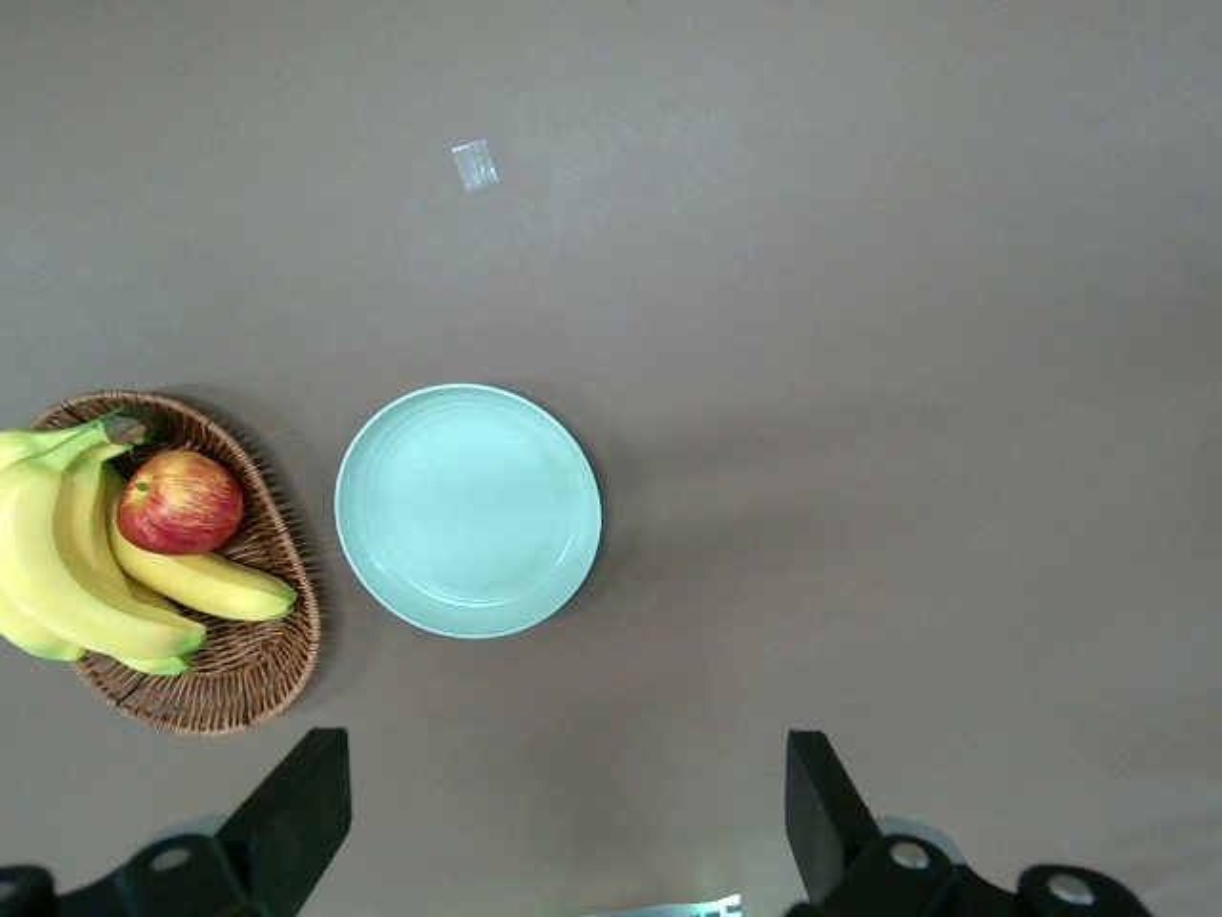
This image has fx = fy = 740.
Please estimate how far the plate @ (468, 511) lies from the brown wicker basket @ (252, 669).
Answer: Around 0.228 m.
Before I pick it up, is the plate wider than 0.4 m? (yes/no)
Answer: No.
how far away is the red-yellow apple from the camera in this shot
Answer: Roughly 0.501 m.
